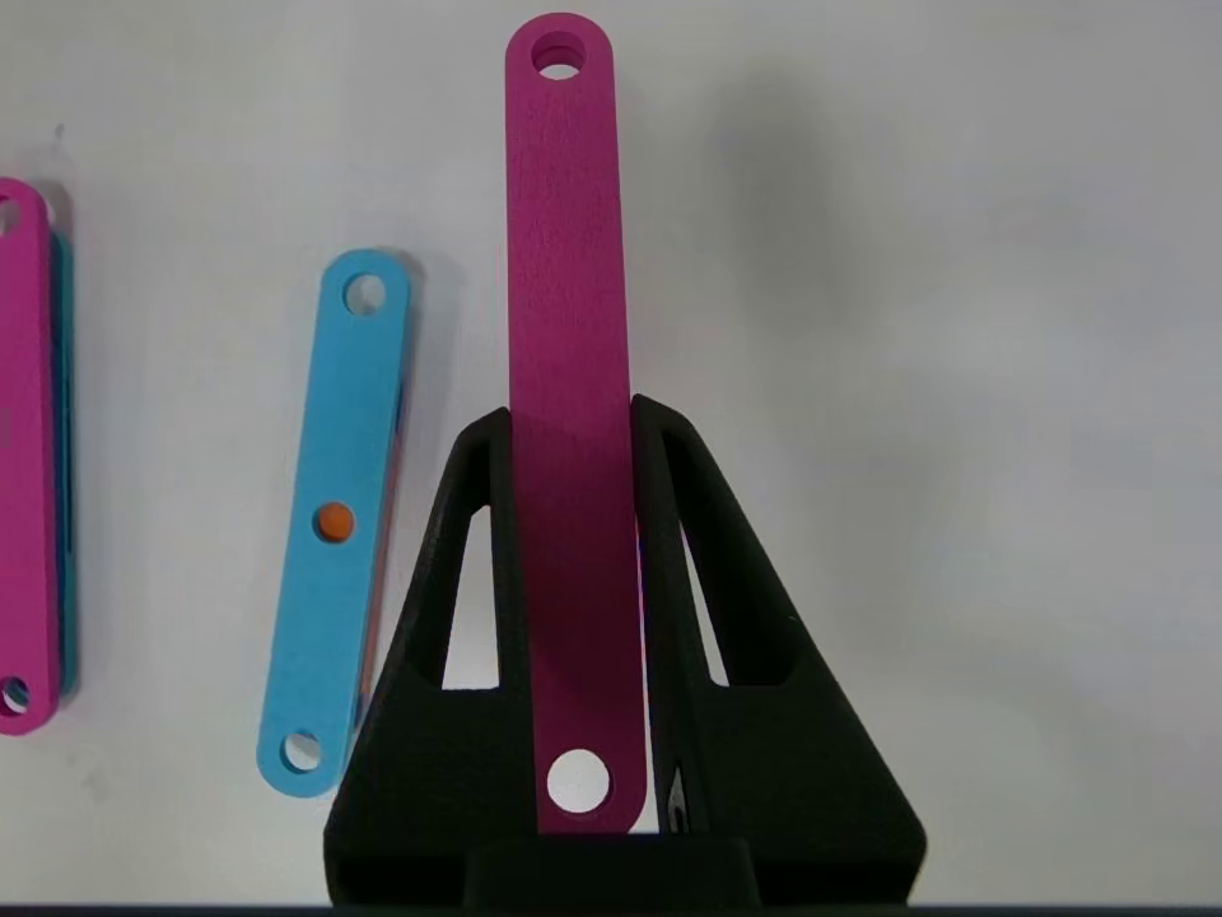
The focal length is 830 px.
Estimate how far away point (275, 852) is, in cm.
19.3
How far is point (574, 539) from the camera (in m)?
0.12
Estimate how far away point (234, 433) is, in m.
0.20
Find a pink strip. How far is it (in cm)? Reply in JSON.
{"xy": [565, 256], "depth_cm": 13.0}
